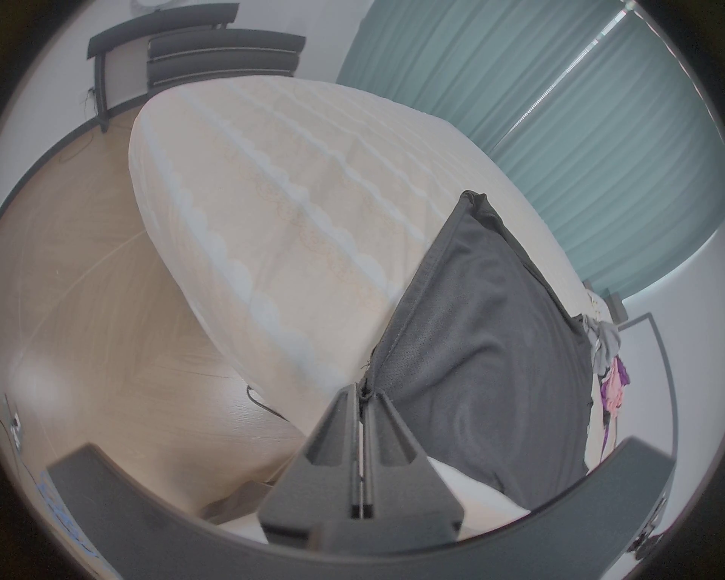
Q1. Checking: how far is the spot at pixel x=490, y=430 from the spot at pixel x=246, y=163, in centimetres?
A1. 31.2 cm

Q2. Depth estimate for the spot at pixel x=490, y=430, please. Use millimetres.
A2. 125 mm

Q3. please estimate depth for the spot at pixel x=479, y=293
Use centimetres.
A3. 17.6 cm

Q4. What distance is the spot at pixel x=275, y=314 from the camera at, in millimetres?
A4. 109 mm

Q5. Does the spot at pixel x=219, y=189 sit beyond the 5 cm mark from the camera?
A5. yes

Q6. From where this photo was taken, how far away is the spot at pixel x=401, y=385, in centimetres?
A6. 11.2 cm

